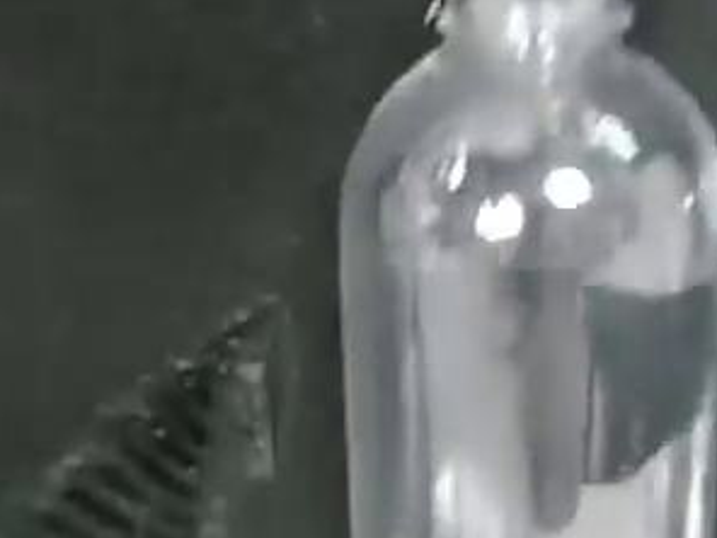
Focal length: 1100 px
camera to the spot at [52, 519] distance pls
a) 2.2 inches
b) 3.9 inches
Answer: b) 3.9 inches
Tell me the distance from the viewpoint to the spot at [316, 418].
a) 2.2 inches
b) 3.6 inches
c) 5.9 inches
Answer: c) 5.9 inches
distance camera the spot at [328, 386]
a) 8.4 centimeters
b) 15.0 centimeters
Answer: b) 15.0 centimeters
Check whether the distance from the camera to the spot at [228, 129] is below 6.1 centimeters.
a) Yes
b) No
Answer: b) No
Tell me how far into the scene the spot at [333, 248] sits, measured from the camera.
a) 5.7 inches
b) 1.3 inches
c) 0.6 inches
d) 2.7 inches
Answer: a) 5.7 inches
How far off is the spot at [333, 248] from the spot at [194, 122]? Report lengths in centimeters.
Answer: 2.4 centimeters.
